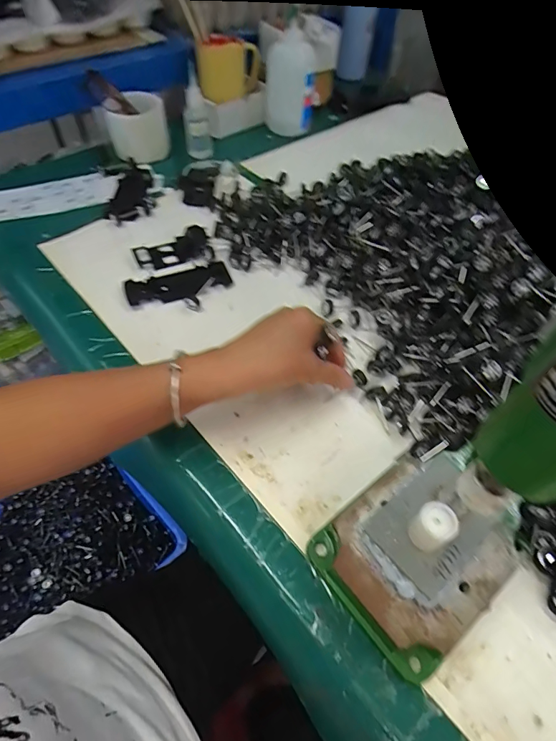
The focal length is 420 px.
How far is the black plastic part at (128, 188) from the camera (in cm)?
61.1
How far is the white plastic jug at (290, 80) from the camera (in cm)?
70.9
